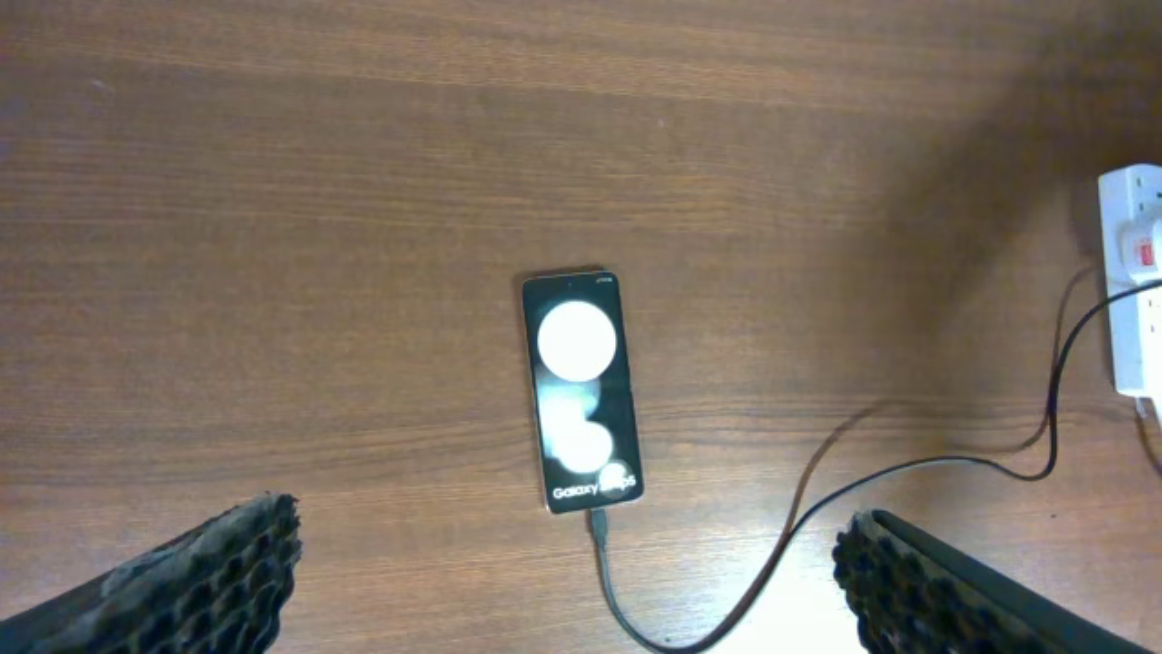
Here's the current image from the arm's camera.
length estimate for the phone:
6.5 inches
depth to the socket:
20.6 inches
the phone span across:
2.7 inches
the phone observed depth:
16.5 inches
